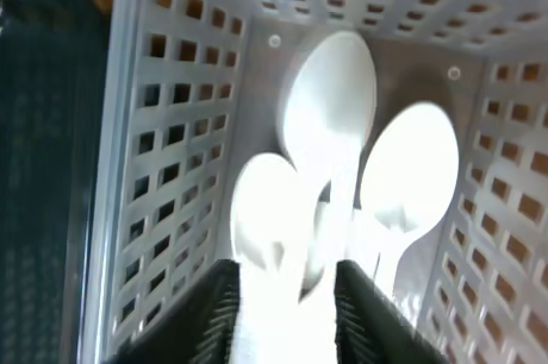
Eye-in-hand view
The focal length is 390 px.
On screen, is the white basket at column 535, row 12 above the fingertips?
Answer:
Yes.
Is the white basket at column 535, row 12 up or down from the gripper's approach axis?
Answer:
For pointing at the white basket at column 535, row 12, the required vertical shift in the end effector's frame is up.
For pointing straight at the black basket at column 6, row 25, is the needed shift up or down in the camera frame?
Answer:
In this camera frame, the fingers aim at the black basket at column 6, row 25 once they move up.
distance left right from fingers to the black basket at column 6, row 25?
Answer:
The horizontal offset in the image from the tool tip to the black basket at column 6, row 25 is 131mm to the left.
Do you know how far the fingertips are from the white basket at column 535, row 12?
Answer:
Distance from the fingertips to the white basket at column 535, row 12: 97mm.
